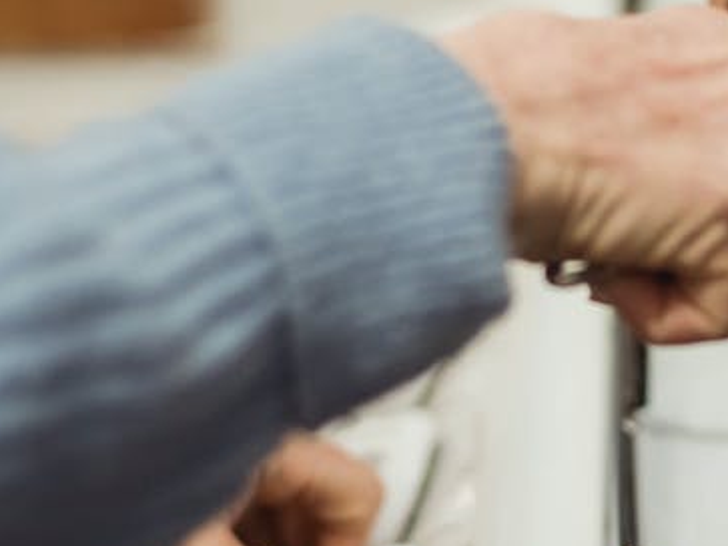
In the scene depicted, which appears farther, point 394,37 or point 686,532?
point 686,532

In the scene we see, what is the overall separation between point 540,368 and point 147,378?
316mm

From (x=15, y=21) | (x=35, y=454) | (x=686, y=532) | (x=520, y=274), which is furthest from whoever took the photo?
(x=15, y=21)

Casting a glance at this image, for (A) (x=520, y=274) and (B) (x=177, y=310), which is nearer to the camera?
(B) (x=177, y=310)

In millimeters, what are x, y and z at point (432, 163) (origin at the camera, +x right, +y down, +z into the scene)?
(14, -23, 456)

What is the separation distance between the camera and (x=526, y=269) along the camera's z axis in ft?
2.61

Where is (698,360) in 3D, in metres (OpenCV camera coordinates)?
(0.11, 0.03, 0.74)

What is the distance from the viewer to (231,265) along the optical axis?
0.43 m

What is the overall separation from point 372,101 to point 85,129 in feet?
0.19

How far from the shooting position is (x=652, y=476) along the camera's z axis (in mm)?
677

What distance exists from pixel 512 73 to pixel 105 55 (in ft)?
2.20

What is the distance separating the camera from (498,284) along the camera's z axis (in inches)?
18.0

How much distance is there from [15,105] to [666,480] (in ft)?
1.85

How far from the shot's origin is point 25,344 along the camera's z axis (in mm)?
407

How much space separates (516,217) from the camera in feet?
1.60

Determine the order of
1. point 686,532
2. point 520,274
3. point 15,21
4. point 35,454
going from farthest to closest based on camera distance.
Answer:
1. point 15,21
2. point 520,274
3. point 686,532
4. point 35,454

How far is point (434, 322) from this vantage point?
45 centimetres

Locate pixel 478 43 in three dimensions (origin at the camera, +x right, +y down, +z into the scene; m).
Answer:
(0.03, -0.05, 0.50)

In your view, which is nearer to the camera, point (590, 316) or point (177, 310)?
point (177, 310)

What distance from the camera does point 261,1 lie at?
3.60 ft

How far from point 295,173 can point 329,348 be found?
0.04 meters

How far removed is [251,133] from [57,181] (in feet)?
0.13

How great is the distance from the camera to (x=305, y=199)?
438 mm
